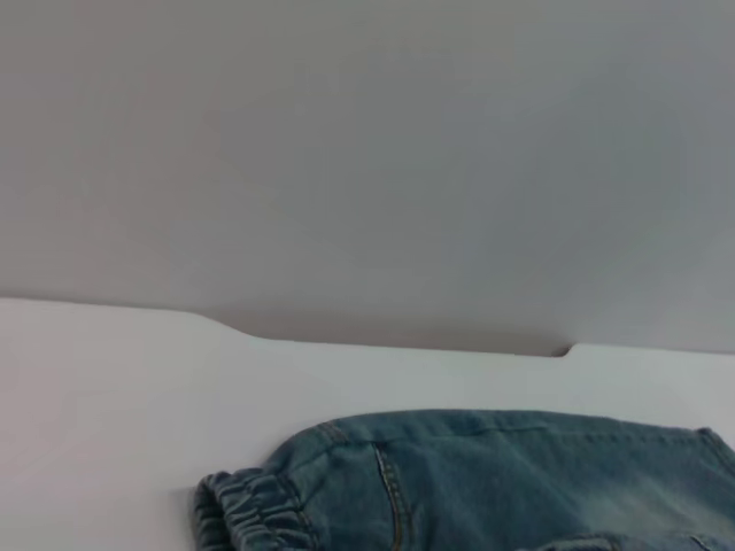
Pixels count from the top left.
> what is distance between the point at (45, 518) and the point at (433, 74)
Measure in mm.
about 307 millimeters
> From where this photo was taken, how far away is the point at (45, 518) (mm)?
about 306 millimeters
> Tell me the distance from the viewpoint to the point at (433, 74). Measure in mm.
about 413 millimeters
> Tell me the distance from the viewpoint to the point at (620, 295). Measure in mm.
about 646 millimeters
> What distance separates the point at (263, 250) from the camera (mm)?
about 452 millimeters
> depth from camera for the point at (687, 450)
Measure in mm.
about 563 millimeters
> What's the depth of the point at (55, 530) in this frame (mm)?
about 303 millimeters
